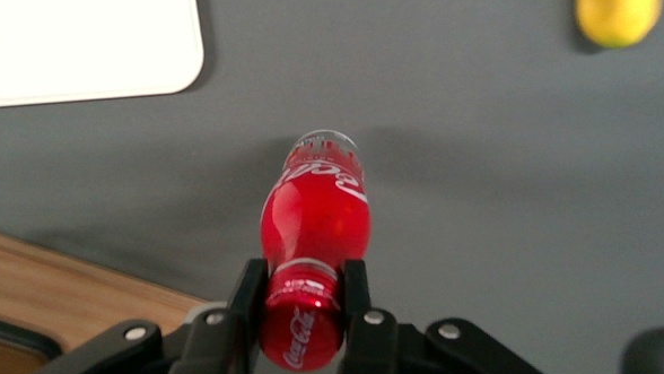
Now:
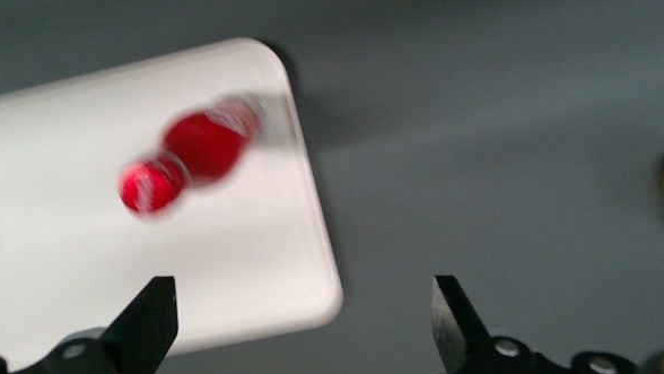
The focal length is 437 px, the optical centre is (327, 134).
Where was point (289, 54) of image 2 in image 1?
out of view
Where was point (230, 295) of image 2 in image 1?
[83, 52]
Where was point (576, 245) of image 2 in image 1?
[470, 47]
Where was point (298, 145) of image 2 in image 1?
out of view
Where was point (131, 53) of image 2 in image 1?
out of view
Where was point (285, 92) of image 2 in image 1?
out of view
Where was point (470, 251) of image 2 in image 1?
[355, 36]
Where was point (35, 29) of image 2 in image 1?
out of view
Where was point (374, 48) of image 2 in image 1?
out of view
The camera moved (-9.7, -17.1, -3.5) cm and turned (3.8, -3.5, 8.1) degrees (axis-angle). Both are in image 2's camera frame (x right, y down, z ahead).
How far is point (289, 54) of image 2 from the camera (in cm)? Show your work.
Same point in image 1: out of view, so can't triangulate
Depth by eye ≈ 37.1 cm
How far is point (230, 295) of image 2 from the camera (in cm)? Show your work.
Same point in image 1: (83, 52)
Lens distortion: small
Corrected for the turn = (83, 52) rotated by (-3.8, 3.5, -8.1) degrees = (112, 116)
Disparity in y = 116 - 295 = -179 px
Pixels from centre = 116 - 134 = -18 px
Depth = (focal length × move down - pixels from centre × move ahead) / disparity = (437 × (-17.1) - (-18) × (-3.5)) / (-179) = (-7472.7 - 63) / (-179) = -7535.7 / (-179) = 42.1 cm
